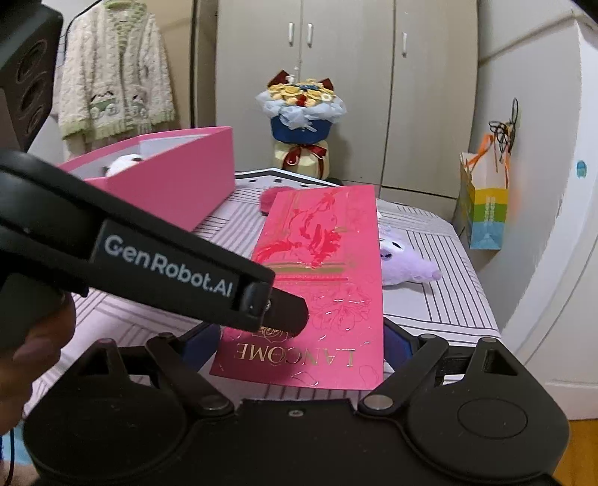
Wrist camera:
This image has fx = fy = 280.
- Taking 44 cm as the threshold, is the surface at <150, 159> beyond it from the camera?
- No.
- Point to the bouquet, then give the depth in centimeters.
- <299, 112>, 72 cm
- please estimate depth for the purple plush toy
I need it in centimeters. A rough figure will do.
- 25 cm.
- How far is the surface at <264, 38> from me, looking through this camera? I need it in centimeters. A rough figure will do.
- 82 cm.
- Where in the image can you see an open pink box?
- <179, 180>
